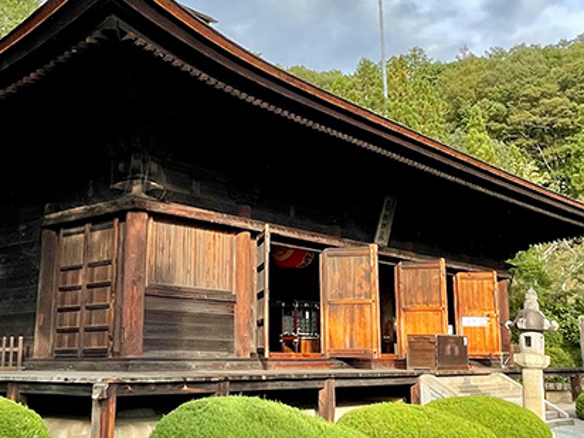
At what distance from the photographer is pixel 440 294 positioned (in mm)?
11271

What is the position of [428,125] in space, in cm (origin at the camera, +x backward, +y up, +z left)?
(-3095, 401, -581)

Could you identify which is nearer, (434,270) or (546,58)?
(434,270)

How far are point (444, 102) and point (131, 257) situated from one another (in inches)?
1356

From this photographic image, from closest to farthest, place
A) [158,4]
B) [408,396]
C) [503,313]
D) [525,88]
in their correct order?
[158,4], [408,396], [503,313], [525,88]

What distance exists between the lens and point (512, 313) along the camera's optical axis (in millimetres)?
22410

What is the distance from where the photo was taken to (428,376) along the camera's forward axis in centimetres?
1032

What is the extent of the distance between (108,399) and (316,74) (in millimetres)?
40277

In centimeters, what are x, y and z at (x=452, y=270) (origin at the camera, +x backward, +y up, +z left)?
(-1379, -95, -301)

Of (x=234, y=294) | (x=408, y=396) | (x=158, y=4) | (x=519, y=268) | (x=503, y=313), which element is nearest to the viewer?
(x=158, y=4)

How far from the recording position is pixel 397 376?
31.9 feet

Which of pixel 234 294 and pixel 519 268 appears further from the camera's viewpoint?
pixel 519 268

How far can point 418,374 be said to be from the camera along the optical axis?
33.4 feet

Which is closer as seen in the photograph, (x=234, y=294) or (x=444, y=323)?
(x=234, y=294)

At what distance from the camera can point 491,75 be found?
143 ft

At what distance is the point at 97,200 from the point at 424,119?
24.9m

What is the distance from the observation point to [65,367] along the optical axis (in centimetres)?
783

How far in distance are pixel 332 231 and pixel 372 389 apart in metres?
2.33

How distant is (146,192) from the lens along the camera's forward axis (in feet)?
25.2

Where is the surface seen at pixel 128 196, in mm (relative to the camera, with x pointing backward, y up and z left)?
(-7592, 243, 1732)

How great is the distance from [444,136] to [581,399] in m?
20.4

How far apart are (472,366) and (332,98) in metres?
6.37

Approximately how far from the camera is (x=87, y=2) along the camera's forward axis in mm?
5518
